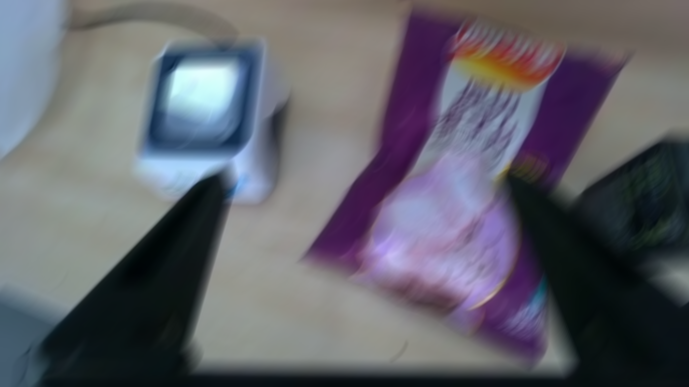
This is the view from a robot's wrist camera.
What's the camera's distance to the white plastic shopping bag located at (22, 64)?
33.5 cm
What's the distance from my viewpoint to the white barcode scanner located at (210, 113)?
26.0 cm
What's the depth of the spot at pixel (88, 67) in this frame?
36.2 cm
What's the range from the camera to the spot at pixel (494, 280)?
20.8 cm
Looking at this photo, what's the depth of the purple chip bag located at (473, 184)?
20.6 cm
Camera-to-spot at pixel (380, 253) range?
21.9 cm
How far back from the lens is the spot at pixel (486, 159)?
21.0 cm
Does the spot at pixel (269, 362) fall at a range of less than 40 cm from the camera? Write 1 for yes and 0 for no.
1
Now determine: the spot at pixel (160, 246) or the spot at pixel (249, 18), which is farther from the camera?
the spot at pixel (249, 18)
